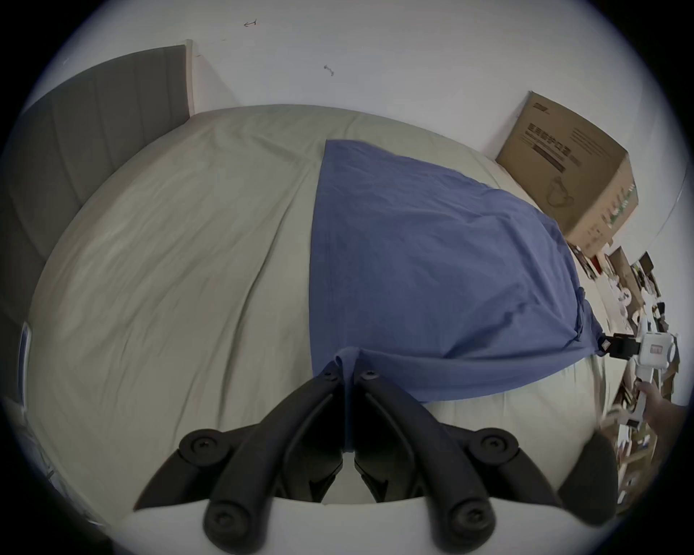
(1) How far away does the spot at x=350, y=244 sit from the point where this was shot in millimeters?
Solution: Approximately 209 mm.
(2) In terms of distance to the camera, which is greater: the spot at x=341, y=343 or the spot at x=227, y=134?
Solution: The spot at x=227, y=134.
(3) what is distance of the spot at x=381, y=327 to the camera
Measure in millimeters.
Solution: Approximately 165 mm.
